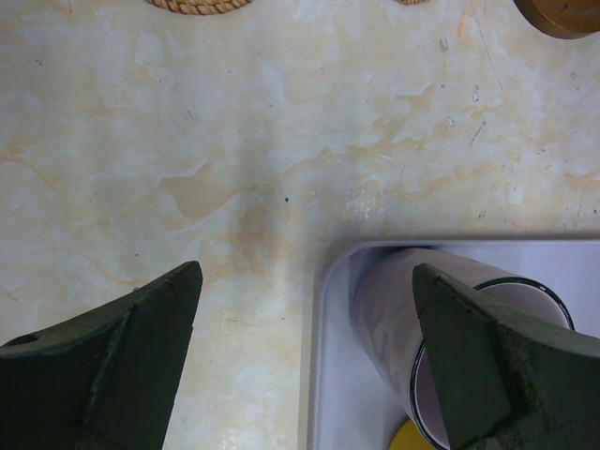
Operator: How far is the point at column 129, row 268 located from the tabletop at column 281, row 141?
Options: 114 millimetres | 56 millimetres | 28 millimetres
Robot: 114 millimetres
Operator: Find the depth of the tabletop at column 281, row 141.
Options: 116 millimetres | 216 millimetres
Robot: 216 millimetres
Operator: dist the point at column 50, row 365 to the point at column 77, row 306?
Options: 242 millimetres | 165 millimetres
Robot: 165 millimetres
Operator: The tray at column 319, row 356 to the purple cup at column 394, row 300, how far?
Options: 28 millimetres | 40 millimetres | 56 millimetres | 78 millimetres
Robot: 78 millimetres
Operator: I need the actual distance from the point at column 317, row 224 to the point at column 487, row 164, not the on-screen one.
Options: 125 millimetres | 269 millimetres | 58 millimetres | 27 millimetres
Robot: 125 millimetres
